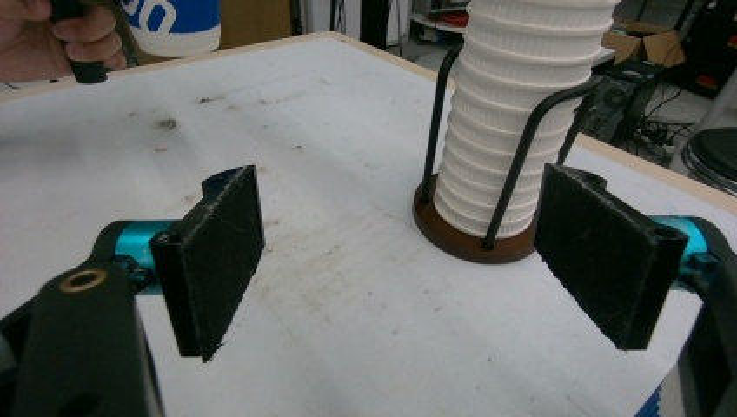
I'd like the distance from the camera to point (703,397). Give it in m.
Roughly 0.060 m.

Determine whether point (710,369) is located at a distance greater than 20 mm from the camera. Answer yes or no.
Yes.

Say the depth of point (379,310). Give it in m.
Roughly 0.239 m.

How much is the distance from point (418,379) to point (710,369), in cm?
Roughly 16.3 cm.

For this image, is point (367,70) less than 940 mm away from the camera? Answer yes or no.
Yes.

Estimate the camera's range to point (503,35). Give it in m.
Roughly 0.197 m.

